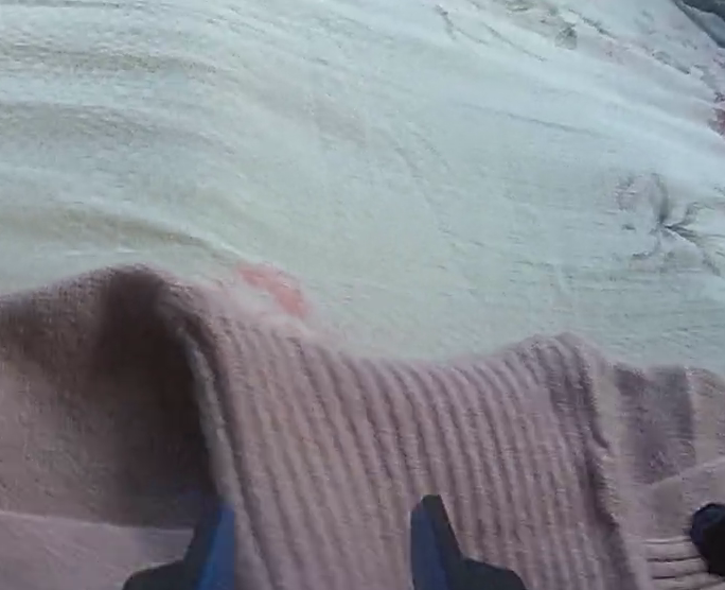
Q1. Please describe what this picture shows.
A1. The picture shows a pink knitted garment with a ribbed section lying on a pale, floral-patterned fabric surface, with the two jaws of a gripper visible at the bottom edge.

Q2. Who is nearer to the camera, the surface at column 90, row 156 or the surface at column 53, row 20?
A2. the surface at column 90, row 156

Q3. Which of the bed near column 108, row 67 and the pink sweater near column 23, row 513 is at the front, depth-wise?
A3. the pink sweater

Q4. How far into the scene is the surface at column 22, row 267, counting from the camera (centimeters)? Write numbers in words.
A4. nineteen centimetres

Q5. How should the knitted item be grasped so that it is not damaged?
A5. It should be pinched gently by a fold of the fabric and lifted slowly to avoid snagging or stretching the knit.

